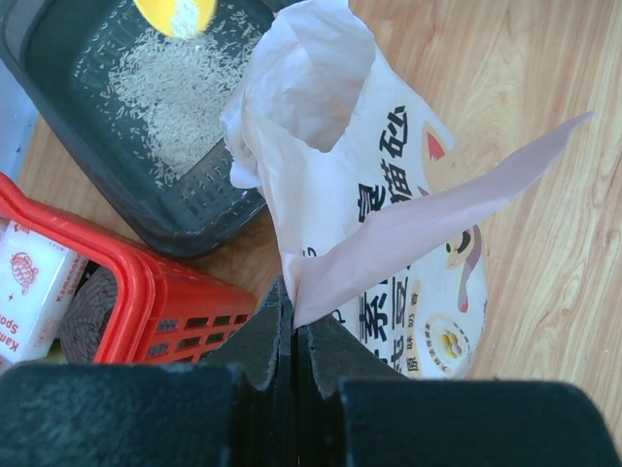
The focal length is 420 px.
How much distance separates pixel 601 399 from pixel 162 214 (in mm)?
397

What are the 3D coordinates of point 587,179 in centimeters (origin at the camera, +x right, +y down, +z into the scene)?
(23.4, -4.6, 36.1)

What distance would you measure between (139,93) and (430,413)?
0.531 meters

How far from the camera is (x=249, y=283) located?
42.8 centimetres

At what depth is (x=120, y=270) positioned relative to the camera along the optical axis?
0.612 feet

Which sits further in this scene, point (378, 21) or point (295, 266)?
point (378, 21)

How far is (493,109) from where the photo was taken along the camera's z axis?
0.388 meters

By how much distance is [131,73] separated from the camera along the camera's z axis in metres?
0.493

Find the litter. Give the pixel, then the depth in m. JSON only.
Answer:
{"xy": [171, 92], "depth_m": 0.473}

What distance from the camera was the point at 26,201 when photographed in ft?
0.686

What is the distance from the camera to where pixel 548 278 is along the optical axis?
1.178 feet

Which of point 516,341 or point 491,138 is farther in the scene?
point 491,138

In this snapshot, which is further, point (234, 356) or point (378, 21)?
point (378, 21)

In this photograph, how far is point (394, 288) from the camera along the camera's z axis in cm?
21.0

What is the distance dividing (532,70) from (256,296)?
33.3 centimetres

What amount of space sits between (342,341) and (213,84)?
43.1 cm

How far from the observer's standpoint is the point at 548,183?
0.368m

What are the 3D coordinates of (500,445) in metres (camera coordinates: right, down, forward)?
(0.014, 0.015, 0.030)
